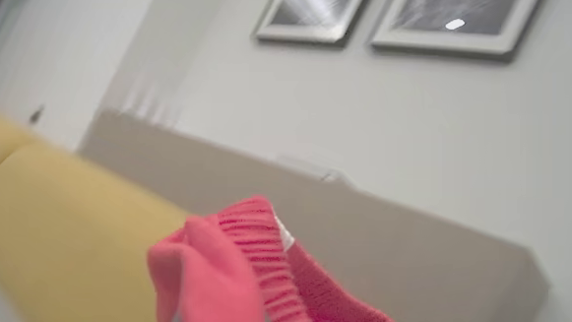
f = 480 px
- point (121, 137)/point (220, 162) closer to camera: point (220, 162)
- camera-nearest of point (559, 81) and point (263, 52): point (559, 81)
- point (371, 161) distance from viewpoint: 1.37 m
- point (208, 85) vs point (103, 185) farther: point (208, 85)
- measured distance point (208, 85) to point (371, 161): 0.85 m
